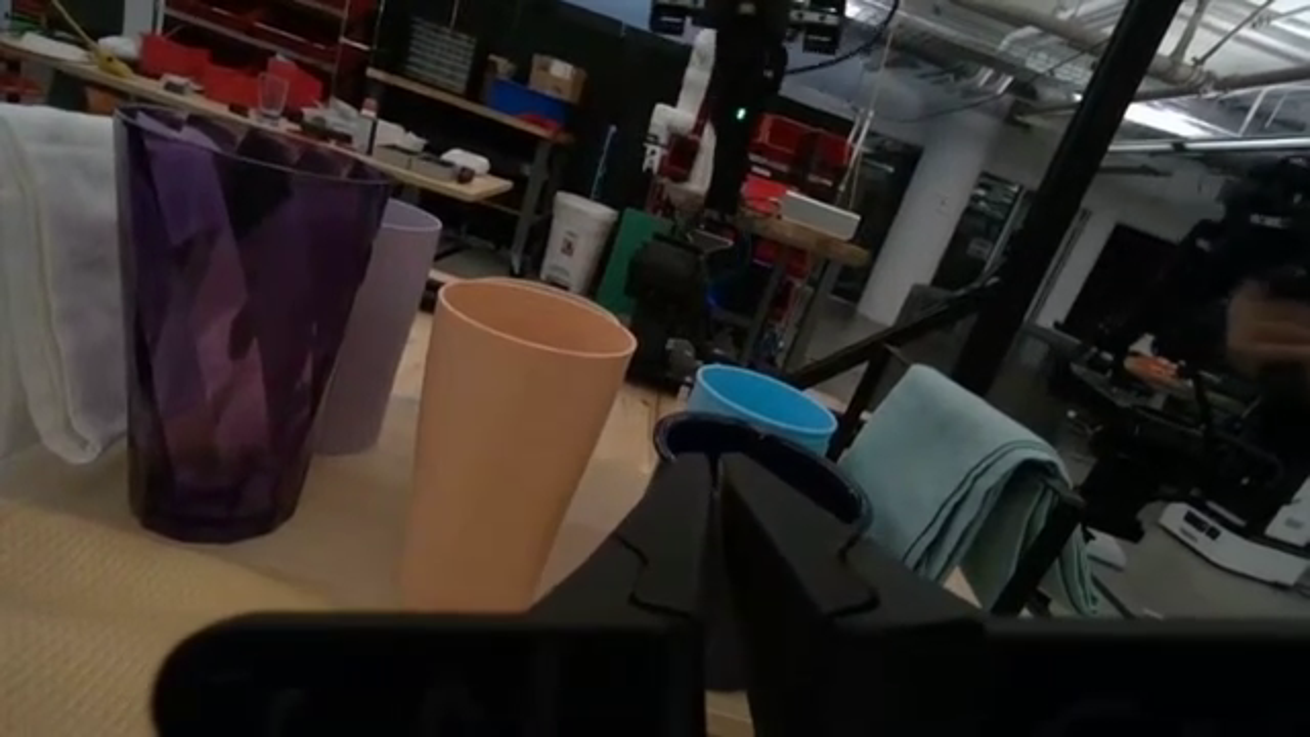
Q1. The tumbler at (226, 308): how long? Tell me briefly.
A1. At its longest, the tumbler at (226, 308) measures roughly 0.171 meters.

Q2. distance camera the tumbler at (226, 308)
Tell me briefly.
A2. Looking through the camera, the tumbler at (226, 308) is about 0.243 meters away.

